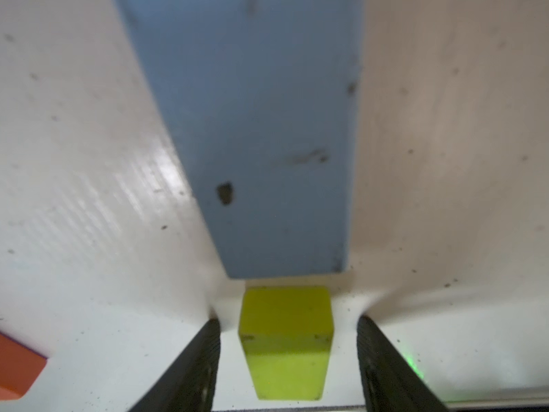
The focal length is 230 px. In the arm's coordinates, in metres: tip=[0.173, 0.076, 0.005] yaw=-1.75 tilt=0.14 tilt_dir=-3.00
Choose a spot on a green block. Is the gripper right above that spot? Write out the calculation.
Green block: at (287, 323)
Going straight down, the gripper lands at: (287, 334)
Error right in the picture: about -0.001 m
Error up in the picture: about 0.026 m
Picture right, in the arm's axes = (cos(yaw), sin(yaw)) = (cos(-1.75), sin(-1.75)) = (-0.178, -0.984)
Picture up, in the arm's axes = (-sin(yaw), cos(yaw)) = (0.984, -0.178)
Move = error right * picture right + error up * picture up = -0.001 * (-0.178, -0.984) + 0.026 * (0.984, -0.178) = (0.026, -0.004) m
Target = tip + move = (0.173, 0.076) + (0.026, -0.004) = (0.199, 0.072) m
Length of the move = sqrt(0.026^2 + (-0.004)^2) = 0.026 m
Lined up (within 0.02 m)? 0.026 >= 0.02, so no
